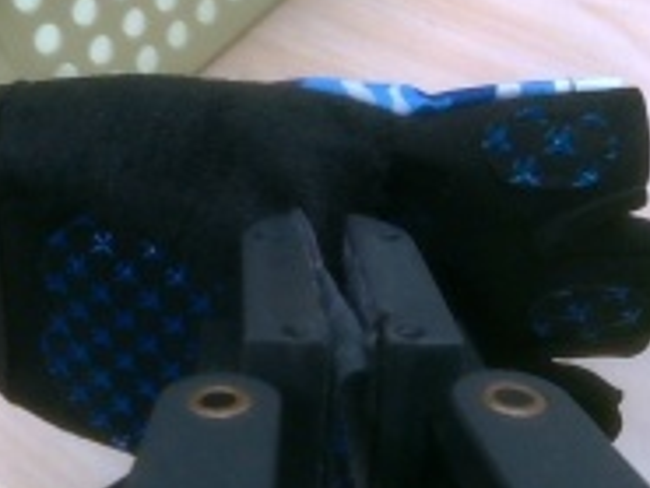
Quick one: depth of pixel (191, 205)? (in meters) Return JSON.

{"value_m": 0.105}

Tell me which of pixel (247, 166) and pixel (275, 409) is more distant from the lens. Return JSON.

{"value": "pixel (247, 166)"}

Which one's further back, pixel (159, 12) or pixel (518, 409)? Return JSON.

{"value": "pixel (159, 12)"}

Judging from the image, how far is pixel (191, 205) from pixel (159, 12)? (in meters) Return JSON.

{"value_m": 0.162}

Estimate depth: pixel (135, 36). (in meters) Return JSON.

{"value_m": 0.243}

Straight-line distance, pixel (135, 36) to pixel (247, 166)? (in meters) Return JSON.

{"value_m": 0.158}

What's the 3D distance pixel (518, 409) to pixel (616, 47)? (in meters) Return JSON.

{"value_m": 0.220}

